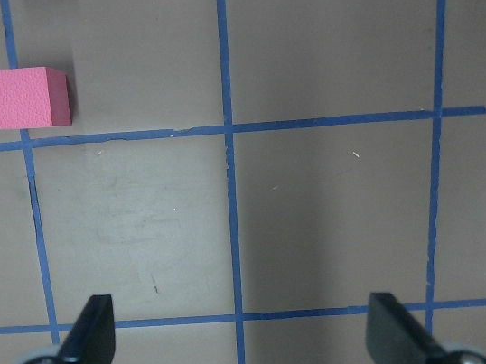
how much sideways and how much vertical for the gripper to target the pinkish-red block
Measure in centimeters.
Left: 20.3 centimeters, up: 8.4 centimeters.
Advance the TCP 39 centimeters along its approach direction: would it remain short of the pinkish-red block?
No.
